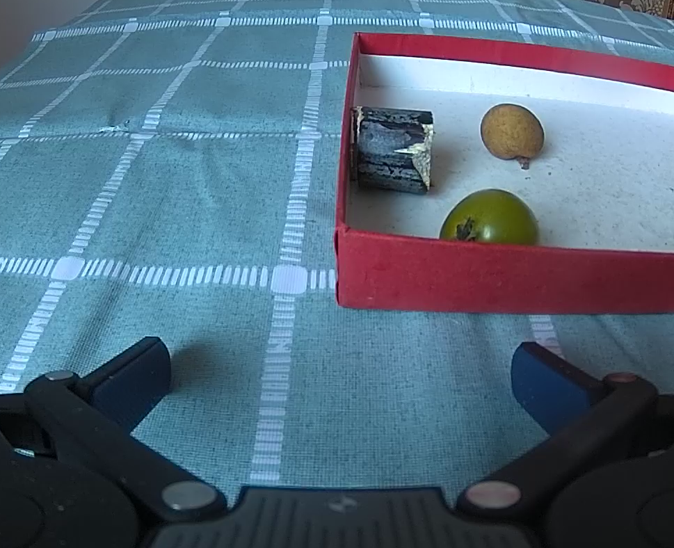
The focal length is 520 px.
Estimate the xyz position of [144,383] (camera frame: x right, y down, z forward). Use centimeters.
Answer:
(-4.9, 2.9, 12.4)

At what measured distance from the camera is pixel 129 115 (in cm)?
27.9

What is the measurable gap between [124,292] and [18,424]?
0.324ft

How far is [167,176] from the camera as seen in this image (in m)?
0.237

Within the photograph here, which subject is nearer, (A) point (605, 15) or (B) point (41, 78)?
(B) point (41, 78)

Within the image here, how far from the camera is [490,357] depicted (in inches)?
6.37

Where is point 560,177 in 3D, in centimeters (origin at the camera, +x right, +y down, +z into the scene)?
(10.8, -4.5, 23.1)

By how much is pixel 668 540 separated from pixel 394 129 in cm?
17.5

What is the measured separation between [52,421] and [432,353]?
0.379ft

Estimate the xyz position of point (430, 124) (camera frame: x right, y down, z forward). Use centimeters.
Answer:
(3.7, -5.9, 19.6)

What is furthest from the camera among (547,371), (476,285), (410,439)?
(476,285)

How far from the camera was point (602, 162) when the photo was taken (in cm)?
24.2

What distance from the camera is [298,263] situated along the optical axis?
194mm

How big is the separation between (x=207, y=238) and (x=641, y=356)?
17.1 centimetres

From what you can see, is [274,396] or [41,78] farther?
[41,78]

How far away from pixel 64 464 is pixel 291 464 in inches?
3.16

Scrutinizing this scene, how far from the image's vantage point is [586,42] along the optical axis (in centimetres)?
40.6

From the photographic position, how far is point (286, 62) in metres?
0.342

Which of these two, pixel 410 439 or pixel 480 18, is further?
pixel 480 18

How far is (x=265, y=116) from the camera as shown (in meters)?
0.278

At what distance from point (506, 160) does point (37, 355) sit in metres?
0.219

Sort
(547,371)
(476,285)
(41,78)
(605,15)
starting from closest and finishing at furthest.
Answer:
(547,371) < (476,285) < (41,78) < (605,15)

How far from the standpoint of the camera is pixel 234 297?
180 mm
